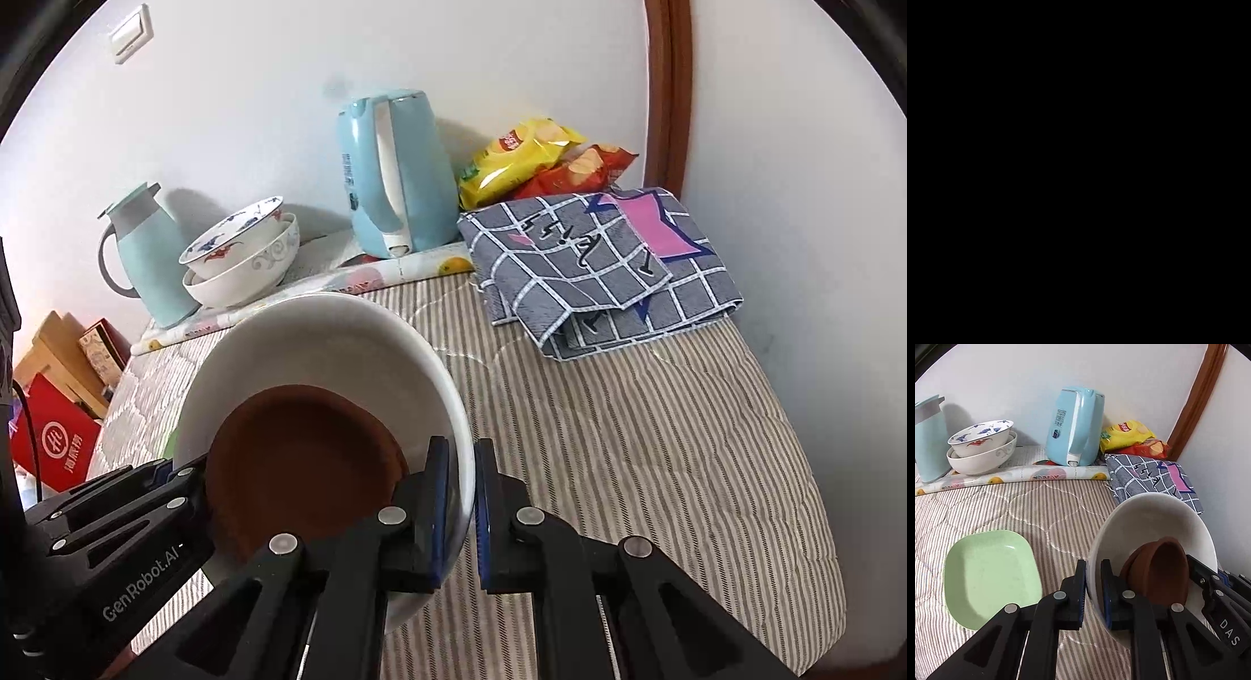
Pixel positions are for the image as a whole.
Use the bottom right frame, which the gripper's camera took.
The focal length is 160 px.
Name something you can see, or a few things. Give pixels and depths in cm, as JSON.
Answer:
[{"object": "white bowl", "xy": [1150, 525], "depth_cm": 13.5}]

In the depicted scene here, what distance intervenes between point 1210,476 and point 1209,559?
50.1cm

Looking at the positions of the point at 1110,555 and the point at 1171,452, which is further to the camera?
the point at 1171,452

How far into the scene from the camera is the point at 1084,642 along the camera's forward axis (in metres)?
0.166

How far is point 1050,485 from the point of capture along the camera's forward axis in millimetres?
356

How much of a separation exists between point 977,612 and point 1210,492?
0.703 m

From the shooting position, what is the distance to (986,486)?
31.8 centimetres

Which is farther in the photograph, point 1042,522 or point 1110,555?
point 1042,522

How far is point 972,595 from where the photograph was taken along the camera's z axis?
0.166 metres

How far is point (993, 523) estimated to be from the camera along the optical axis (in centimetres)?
26.4

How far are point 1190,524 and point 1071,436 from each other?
11.58 inches

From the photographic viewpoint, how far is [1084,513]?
1.050 ft

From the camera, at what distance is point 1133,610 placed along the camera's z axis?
6.1 centimetres

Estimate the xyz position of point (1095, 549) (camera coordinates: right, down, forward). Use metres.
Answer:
(0.007, 0.022, 0.093)

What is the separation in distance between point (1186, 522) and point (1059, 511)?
0.235 m

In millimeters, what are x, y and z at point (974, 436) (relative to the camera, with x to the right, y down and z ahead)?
(-314, -224, 345)

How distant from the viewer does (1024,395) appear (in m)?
0.343

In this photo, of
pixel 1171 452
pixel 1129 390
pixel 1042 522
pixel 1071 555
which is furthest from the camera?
pixel 1171 452
